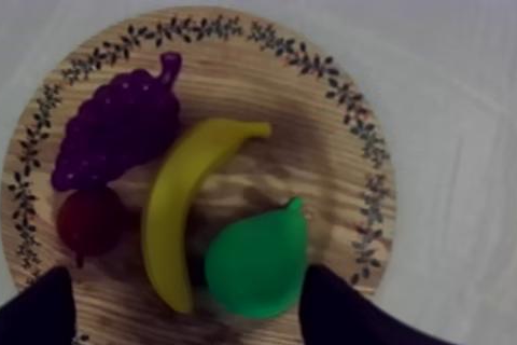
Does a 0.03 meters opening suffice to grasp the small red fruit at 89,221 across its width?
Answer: No
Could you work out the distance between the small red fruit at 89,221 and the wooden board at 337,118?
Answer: 19.3 centimeters
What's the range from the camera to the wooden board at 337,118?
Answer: 29.5 centimeters
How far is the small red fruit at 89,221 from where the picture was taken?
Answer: 27.9 centimeters
